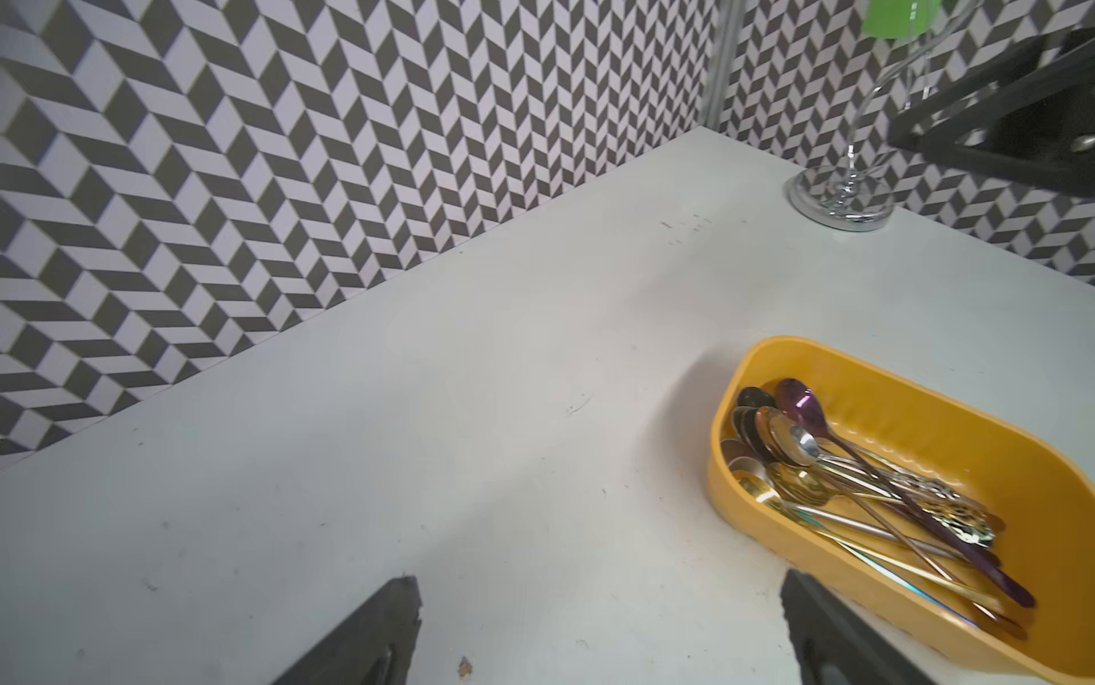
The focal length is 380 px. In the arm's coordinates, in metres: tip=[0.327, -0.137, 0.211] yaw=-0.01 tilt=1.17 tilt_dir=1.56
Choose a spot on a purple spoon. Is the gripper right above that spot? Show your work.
Purple spoon: at (796, 401)
Where the gripper would land: (573, 658)
Error right in the picture: about 0.194 m
Error up in the picture: about 0.168 m
Picture right, in the arm's axes = (cos(yaw), sin(yaw)) = (cos(-0.01), sin(-0.01)) = (1.000, -0.010)
Picture up, in the arm's axes = (-sin(yaw), cos(yaw)) = (0.010, 1.000)
Move = error right * picture right + error up * picture up = 0.194 * (1.000, -0.010) + 0.168 * (0.010, 1.000) = (0.196, 0.166) m
Goal = tip + move = (0.327, -0.137) + (0.196, 0.166) = (0.523, 0.029) m
Distance to move = sqrt(0.196^2 + 0.166^2) = 0.257 m
Lined up (within 0.02 m)? 0.257 >= 0.02, so no
